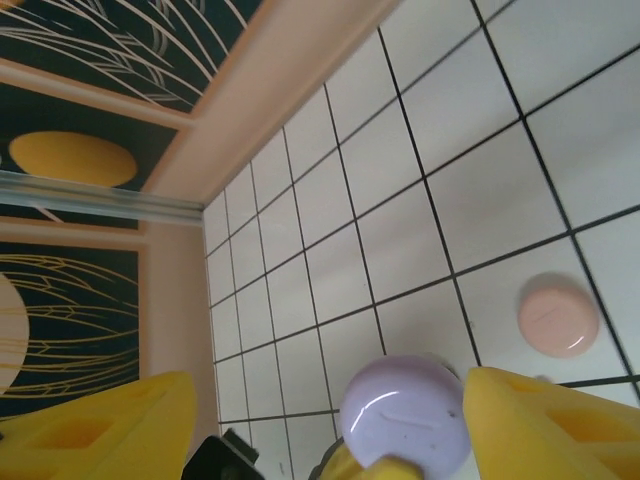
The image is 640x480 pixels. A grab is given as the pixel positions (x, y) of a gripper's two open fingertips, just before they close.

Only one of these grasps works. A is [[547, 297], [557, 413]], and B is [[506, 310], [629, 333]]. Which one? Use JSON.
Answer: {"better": "B", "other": "finger_hits_object"}

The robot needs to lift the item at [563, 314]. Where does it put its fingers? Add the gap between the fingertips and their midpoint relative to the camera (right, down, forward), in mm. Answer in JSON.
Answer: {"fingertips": [[549, 271], [573, 373]], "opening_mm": 71, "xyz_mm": [170, 54, 275]}

